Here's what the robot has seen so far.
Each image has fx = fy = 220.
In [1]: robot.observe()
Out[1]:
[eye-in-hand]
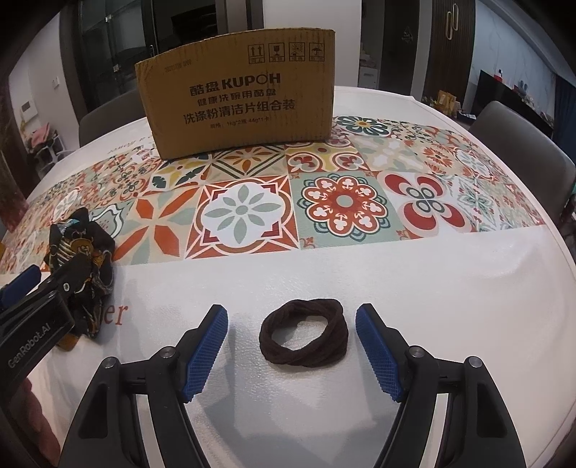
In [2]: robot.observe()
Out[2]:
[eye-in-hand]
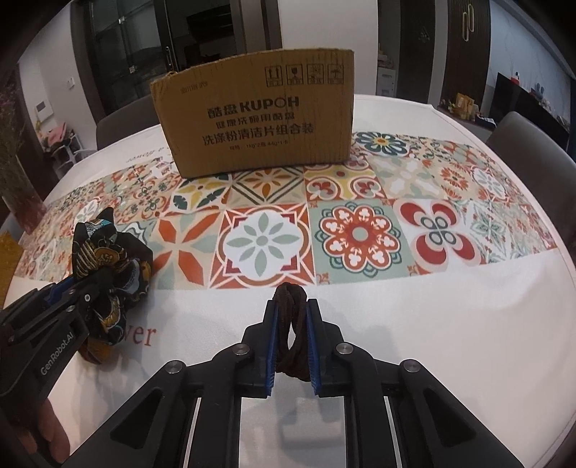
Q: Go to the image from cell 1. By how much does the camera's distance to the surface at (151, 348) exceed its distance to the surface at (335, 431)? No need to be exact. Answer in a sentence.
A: The gap is 0.03 m.
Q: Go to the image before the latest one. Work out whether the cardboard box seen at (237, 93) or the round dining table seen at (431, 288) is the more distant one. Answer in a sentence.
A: The cardboard box is further.
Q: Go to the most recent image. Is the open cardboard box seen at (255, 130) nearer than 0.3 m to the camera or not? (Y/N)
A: Y
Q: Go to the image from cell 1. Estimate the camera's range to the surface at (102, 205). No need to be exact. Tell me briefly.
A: Approximately 0.21 m.
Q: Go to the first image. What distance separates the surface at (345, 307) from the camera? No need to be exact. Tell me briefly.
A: Looks like 0.13 m.
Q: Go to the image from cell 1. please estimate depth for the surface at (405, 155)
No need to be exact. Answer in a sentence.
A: It's roughly 0.25 m from the lens.
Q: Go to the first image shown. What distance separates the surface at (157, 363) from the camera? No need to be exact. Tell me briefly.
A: Roughly 0.06 m from the viewpoint.
